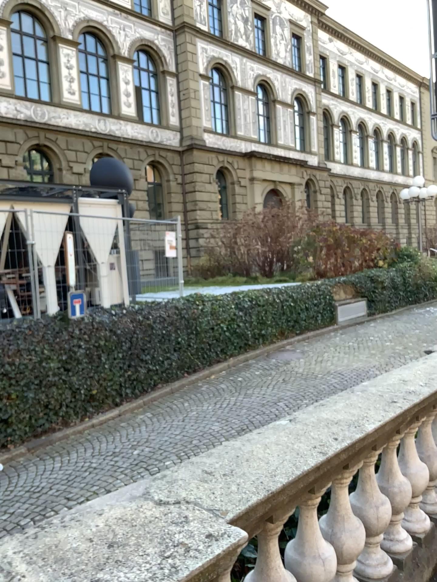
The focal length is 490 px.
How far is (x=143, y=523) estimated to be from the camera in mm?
1137

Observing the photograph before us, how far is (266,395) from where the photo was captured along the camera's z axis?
7.14 ft

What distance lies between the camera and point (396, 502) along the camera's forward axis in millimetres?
2455

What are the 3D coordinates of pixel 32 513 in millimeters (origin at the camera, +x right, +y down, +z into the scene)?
(-460, 569, 1207)

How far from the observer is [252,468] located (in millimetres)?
1421

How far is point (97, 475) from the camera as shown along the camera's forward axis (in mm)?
1431

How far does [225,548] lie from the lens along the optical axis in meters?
1.08

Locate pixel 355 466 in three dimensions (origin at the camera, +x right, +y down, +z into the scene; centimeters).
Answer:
(54, 71, 191)

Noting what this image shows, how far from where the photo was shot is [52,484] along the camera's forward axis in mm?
1390

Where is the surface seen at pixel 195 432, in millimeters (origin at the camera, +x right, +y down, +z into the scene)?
(-78, 527, 1741)

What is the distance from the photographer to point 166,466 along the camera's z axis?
4.77 ft

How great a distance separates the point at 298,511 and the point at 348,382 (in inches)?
30.4

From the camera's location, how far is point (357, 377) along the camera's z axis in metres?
2.49

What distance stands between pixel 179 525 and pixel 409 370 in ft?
5.94
